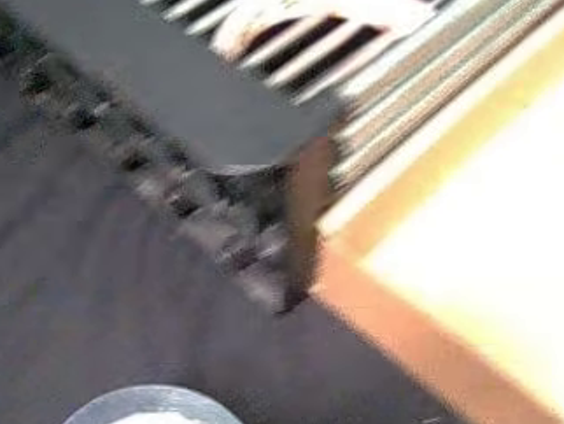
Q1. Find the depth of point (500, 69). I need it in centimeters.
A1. 25.3 cm.

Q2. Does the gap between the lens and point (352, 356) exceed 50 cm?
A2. no

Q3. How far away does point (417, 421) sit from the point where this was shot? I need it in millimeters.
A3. It's 216 mm away.

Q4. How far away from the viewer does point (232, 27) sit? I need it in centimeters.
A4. The camera is 29.0 cm from point (232, 27).

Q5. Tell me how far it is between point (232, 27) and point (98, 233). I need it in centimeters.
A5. Somewhere around 10.2 cm.

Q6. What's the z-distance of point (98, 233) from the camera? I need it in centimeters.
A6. Point (98, 233) sits about 25.8 cm away.

